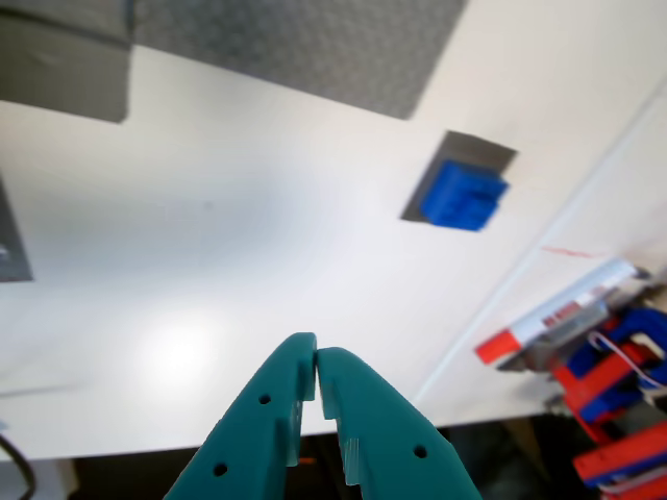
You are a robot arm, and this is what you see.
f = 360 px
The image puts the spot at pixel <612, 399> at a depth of 299 millimetres.
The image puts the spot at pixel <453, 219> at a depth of 173 millimetres.
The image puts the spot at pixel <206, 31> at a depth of 117 millimetres.
